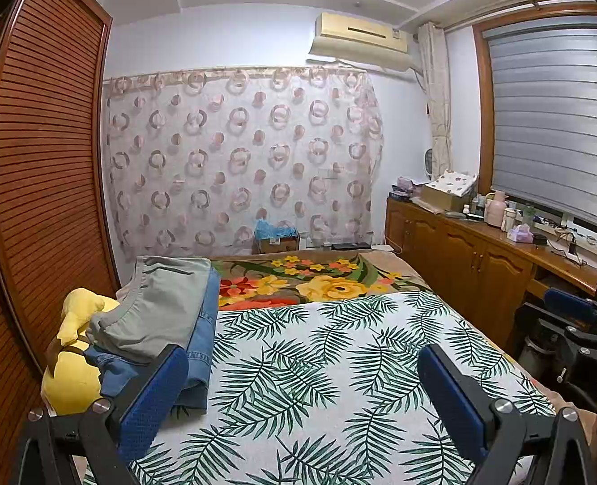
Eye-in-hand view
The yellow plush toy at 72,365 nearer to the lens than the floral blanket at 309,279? Yes
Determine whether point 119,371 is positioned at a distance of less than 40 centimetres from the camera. Yes
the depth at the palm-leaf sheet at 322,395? Depth: 34 centimetres.
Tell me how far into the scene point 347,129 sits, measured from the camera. The depth is 214 centimetres.
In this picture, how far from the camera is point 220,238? Looks like 217 centimetres.
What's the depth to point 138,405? About 6 centimetres from the camera.
